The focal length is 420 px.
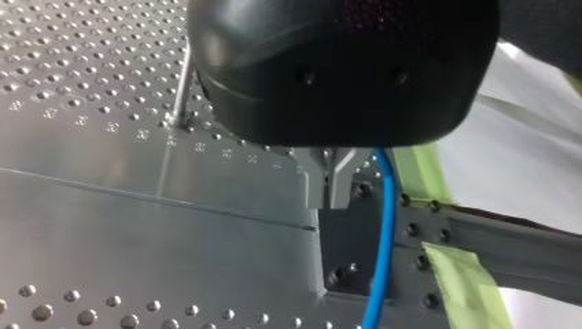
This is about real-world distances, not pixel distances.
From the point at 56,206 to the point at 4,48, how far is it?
0.150 m

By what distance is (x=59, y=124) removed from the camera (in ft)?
0.906

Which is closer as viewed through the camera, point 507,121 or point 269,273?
point 269,273

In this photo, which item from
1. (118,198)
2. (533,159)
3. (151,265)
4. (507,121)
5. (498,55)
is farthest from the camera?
(498,55)

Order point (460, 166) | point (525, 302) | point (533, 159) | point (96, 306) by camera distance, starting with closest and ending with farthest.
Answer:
point (96, 306) < point (525, 302) < point (460, 166) < point (533, 159)

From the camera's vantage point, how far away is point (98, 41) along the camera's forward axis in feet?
1.125

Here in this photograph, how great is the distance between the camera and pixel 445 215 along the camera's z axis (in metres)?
0.356

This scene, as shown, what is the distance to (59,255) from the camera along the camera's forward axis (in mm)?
221

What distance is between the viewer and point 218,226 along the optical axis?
0.269 m

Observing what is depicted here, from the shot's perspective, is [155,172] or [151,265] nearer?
[151,265]

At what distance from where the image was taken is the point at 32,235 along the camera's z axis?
0.733 feet

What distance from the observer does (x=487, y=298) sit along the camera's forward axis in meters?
0.303

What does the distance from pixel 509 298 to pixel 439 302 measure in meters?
0.059

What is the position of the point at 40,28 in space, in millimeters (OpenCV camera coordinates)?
(-202, -118, 330)

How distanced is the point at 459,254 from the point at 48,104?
319 millimetres

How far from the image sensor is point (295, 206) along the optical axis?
0.994ft

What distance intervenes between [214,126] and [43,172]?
0.122 metres

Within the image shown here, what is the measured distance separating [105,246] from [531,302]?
0.978 ft

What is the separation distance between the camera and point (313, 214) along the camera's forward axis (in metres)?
0.300

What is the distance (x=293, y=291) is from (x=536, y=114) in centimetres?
47.6

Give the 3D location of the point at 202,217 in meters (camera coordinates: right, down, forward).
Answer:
(-0.060, 0.026, 0.269)

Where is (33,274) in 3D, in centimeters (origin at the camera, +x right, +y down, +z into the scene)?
(-13.2, 4.9, 21.1)

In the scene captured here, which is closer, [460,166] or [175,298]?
[175,298]
